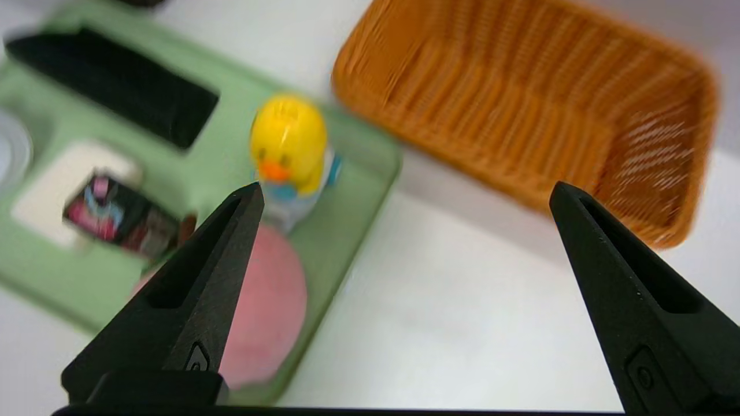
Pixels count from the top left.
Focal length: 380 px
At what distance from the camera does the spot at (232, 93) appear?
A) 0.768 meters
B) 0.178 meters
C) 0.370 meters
C
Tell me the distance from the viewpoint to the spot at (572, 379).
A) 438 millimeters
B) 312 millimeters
B
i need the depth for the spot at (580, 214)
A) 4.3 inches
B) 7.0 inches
A
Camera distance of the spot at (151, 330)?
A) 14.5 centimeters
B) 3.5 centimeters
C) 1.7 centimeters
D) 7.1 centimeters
D
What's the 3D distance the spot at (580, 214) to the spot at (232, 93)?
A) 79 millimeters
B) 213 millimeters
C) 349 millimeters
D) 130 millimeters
C
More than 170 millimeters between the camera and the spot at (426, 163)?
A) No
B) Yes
B
